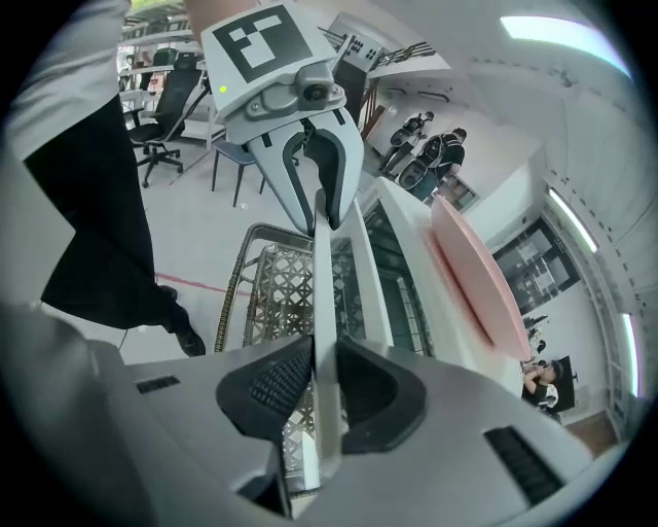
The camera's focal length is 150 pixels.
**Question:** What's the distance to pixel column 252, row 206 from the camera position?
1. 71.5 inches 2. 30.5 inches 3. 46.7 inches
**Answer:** 3. 46.7 inches

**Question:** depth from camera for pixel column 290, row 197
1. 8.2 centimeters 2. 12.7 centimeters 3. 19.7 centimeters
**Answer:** 2. 12.7 centimeters

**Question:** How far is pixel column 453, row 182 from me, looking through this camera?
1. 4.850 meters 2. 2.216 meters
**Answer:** 2. 2.216 meters

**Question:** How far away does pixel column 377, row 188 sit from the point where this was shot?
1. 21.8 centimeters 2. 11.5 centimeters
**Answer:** 1. 21.8 centimeters

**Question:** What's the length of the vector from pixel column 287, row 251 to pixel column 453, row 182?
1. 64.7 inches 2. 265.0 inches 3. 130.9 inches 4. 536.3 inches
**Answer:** 3. 130.9 inches

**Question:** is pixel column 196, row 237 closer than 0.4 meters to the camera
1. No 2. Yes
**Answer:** 1. No

